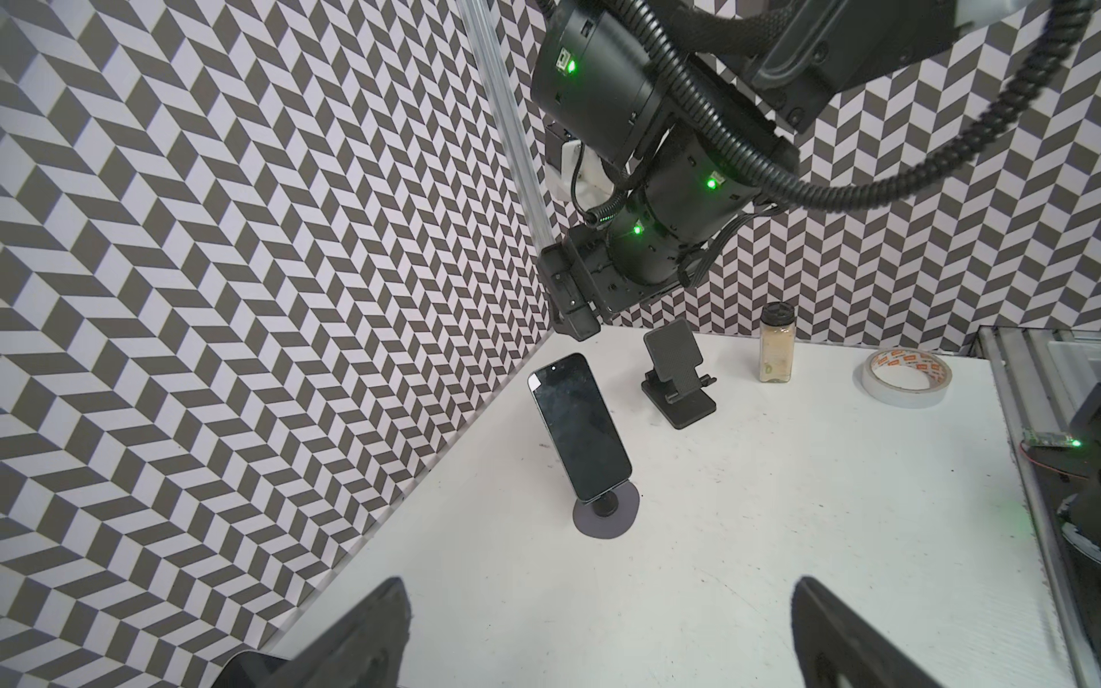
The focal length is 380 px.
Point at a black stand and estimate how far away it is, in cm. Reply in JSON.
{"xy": [674, 385], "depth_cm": 52.8}
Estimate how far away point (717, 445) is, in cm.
51.0
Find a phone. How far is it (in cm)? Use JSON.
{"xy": [575, 414], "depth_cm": 42.9}
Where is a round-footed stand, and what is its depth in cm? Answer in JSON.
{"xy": [602, 519], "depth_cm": 46.8}
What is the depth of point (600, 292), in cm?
27.1
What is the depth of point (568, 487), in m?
0.517
